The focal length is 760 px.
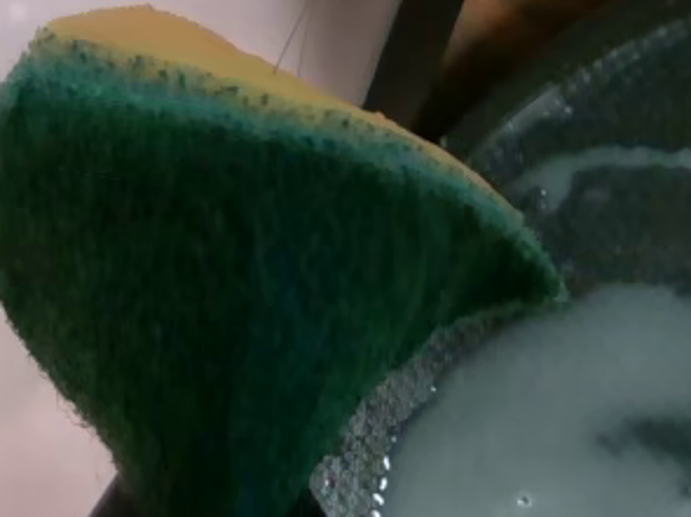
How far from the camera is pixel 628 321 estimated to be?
0.26 meters

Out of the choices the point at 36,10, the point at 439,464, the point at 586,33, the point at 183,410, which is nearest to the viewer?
the point at 183,410

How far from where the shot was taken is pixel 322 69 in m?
0.22

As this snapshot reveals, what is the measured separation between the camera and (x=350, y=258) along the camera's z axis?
71 mm

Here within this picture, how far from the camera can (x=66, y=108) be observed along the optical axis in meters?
0.07

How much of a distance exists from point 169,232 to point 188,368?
0.041 feet

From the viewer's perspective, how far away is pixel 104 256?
2.64 inches

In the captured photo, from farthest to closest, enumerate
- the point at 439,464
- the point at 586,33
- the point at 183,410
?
the point at 439,464, the point at 586,33, the point at 183,410

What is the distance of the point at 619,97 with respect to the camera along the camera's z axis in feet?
0.76

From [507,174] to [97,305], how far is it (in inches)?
7.20

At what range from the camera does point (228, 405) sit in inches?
2.68

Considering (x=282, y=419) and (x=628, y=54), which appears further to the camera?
(x=628, y=54)

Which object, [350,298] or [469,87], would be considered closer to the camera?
[350,298]

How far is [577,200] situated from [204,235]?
193mm

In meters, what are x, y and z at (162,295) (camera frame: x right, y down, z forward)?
(-0.016, 0.003, 0.067)

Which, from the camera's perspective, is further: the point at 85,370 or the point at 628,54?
the point at 628,54

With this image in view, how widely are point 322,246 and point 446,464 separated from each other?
0.20 m

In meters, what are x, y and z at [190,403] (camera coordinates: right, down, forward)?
(-0.014, 0.013, 0.068)

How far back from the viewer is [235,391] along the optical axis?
0.223 ft

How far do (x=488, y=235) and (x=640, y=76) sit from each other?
6.91 inches

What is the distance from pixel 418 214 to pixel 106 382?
33mm

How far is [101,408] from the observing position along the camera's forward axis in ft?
0.23

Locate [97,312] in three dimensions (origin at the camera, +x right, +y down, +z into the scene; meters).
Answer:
(-0.023, 0.005, 0.068)
